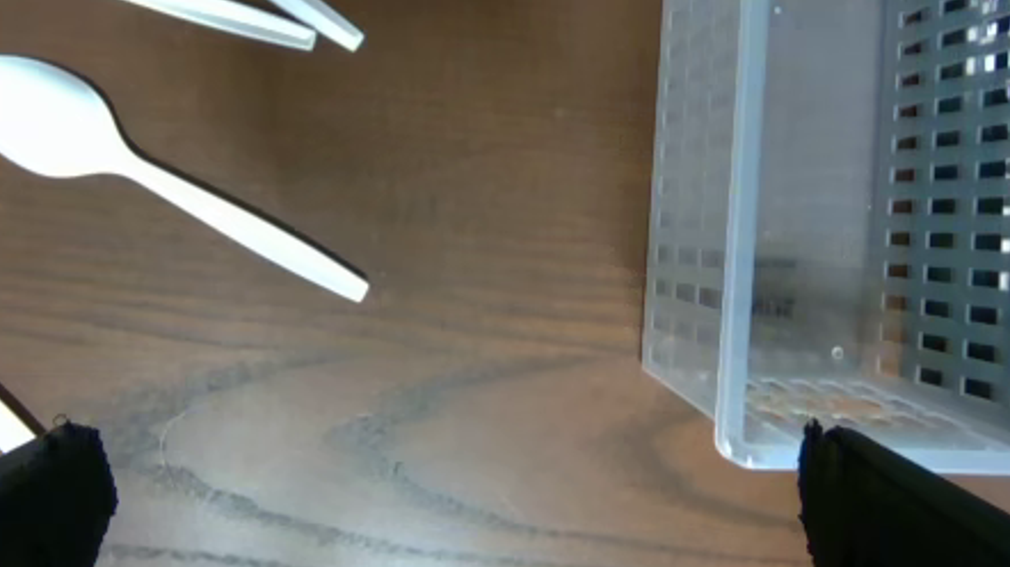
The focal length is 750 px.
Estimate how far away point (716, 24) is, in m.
0.253
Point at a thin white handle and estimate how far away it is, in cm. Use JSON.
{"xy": [225, 216], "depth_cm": 28.0}
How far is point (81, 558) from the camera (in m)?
0.090
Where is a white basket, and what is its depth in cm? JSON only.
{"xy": [880, 213], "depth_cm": 31.9}
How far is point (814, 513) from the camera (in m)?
0.093
